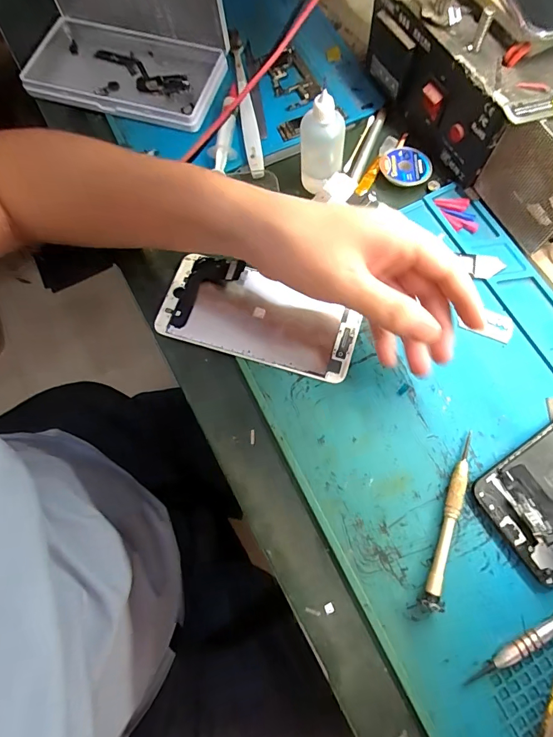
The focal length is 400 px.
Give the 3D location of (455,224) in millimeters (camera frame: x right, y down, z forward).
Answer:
(156, -124, 329)

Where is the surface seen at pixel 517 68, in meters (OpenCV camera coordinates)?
(0.172, -0.213, 0.266)

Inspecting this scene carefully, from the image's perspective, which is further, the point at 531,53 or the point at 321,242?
the point at 531,53

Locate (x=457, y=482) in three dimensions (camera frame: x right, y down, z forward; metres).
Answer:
(0.124, 0.077, 0.261)

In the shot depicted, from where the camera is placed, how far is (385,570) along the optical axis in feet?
0.85

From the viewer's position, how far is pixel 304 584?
26.0 cm

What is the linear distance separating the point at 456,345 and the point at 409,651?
209 mm

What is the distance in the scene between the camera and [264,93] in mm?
385

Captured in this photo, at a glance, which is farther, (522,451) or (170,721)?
(170,721)

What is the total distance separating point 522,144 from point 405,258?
0.489 ft

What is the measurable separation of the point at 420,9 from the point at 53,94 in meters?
0.34

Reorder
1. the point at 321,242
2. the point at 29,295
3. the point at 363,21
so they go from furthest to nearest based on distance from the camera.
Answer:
the point at 29,295, the point at 363,21, the point at 321,242

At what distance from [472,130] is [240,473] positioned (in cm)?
31.1

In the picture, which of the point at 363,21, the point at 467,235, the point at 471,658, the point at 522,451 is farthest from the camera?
the point at 363,21

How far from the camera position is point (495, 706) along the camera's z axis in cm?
23.0

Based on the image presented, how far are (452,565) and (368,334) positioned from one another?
0.17 m

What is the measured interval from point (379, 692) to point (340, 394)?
0.615 feet

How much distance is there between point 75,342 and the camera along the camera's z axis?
123.5 centimetres

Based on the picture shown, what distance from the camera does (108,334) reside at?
4.074 feet

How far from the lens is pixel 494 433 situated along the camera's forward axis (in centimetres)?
27.6

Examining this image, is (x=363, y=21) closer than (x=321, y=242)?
No

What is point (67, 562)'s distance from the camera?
320 millimetres

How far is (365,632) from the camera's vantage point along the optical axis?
25.0 centimetres
